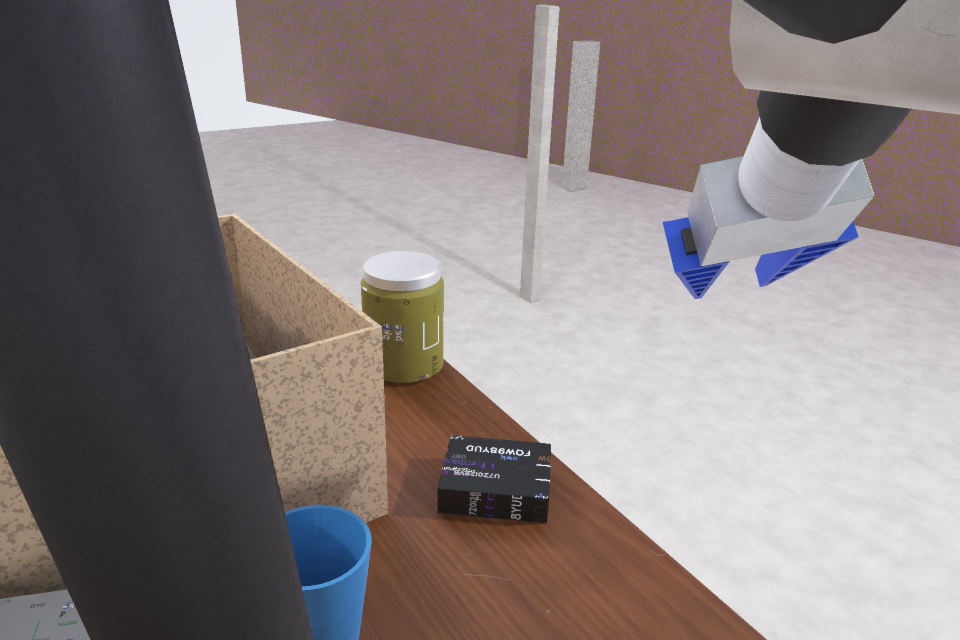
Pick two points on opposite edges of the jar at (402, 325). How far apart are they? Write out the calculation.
Real size ≈ 13.9 cm
Edge pixels: (402, 251), (402, 384)
Size in pixels = 384 - 251 = 133 px
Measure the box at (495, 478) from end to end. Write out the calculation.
Real size ≈ 8.8 cm
Edge pixels: (441, 474), (549, 483)
Size in pixels = sqrt((549 - 441)^2 + (483 - 474)^2) = 108 px
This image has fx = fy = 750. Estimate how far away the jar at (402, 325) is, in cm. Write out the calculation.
Distance = focal length * real size / size in pixels = 750 * 13.9 / 133 = 78.4 cm
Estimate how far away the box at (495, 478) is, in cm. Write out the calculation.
Distance = focal length * real size / size in pixels = 750 * 8.8 / 108 = 61.1 cm
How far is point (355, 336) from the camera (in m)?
0.525
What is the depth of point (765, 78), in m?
0.248
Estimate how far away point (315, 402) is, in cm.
52.6
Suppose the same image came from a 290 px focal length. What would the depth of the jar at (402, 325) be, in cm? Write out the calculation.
Distance = focal length * real size / size in pixels = 290 * 13.9 / 133 = 30.3 cm
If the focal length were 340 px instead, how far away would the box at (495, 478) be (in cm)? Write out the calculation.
Distance = focal length * real size / size in pixels = 340 * 8.8 / 108 = 27.7 cm
